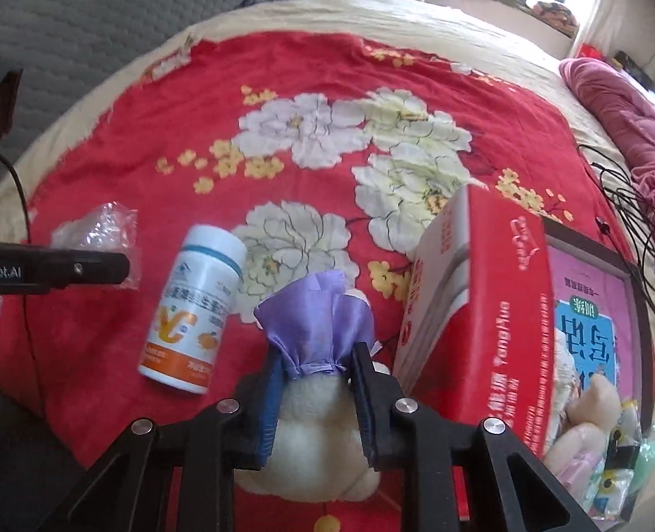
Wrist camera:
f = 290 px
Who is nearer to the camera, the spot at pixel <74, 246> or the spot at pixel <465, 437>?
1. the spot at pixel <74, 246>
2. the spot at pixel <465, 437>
2.
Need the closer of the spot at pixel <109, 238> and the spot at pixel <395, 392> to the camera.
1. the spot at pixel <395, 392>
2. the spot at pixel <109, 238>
1.
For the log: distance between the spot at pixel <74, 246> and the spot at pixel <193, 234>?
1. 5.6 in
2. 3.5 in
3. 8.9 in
2.
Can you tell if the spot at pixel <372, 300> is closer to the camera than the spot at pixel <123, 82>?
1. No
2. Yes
2.
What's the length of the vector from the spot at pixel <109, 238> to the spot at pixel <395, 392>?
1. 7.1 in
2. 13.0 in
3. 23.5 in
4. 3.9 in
1.
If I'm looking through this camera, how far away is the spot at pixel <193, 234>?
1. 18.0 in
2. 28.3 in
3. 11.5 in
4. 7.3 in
4.
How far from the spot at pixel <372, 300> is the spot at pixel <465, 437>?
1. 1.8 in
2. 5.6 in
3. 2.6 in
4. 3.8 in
2.
